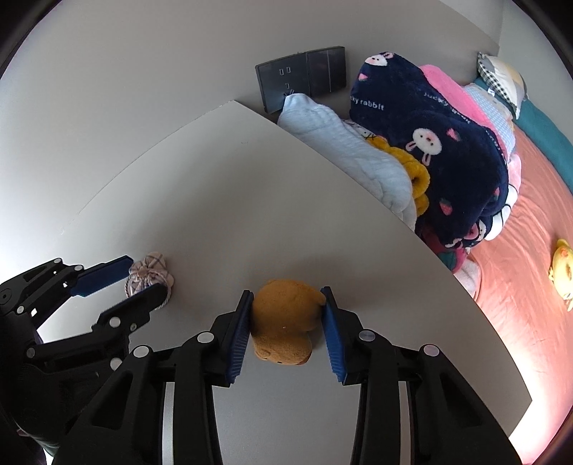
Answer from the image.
Distance of the scrunchie near (148,272) from the lens, in metres?

0.135 metres

What would you say the width of the brown plush toy is, in metres?

0.030 metres

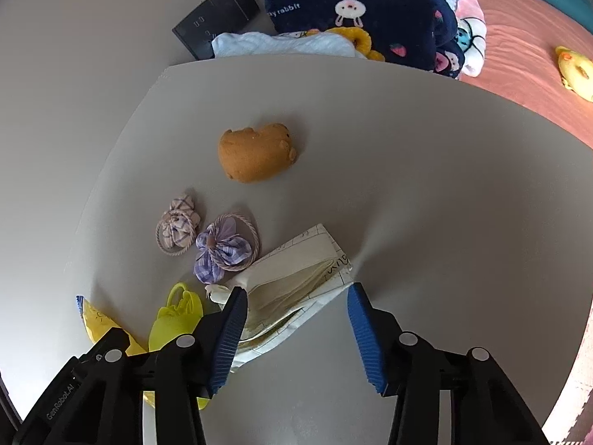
Distance of the yellow plush near (252,156) from the lens, in metres?

0.138 metres

What would you say the width of the yellow plush near (252,156) is, in metres?

0.031 metres

